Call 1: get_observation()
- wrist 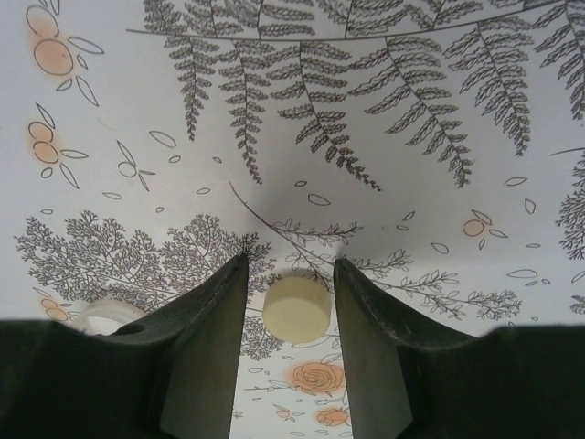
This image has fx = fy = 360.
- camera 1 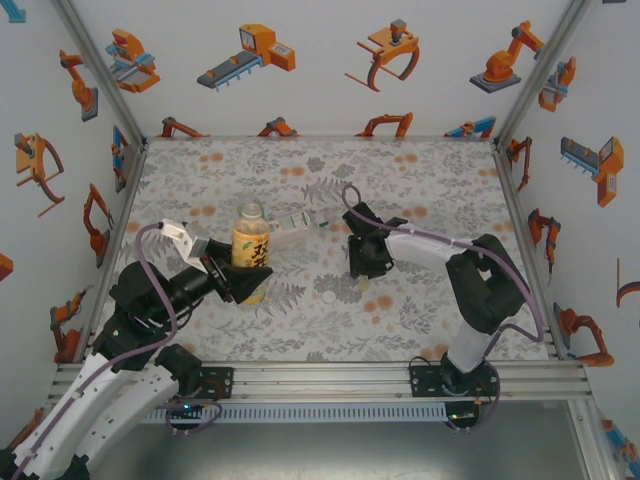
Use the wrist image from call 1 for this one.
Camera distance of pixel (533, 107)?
~10.9 centimetres.
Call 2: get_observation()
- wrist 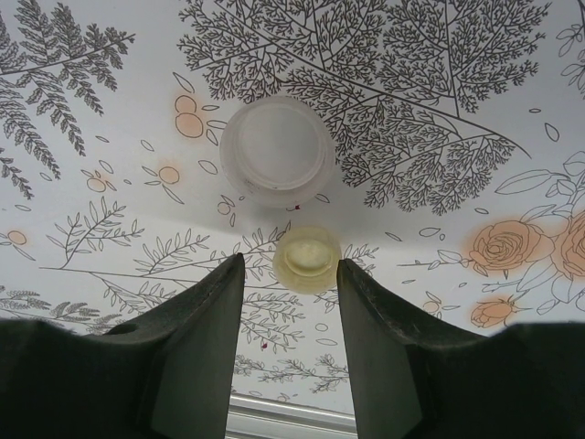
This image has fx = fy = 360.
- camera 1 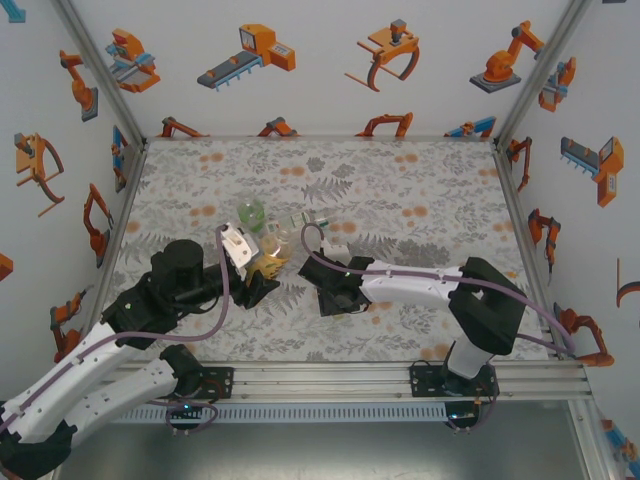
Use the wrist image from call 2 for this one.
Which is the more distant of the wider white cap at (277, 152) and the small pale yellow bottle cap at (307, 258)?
The small pale yellow bottle cap.
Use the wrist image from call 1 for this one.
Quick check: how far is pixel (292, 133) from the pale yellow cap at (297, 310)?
~7.4 centimetres.
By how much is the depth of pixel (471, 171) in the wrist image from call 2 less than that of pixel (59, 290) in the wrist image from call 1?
3.6 centimetres.
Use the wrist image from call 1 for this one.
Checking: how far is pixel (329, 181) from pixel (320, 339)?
~8.7 centimetres.
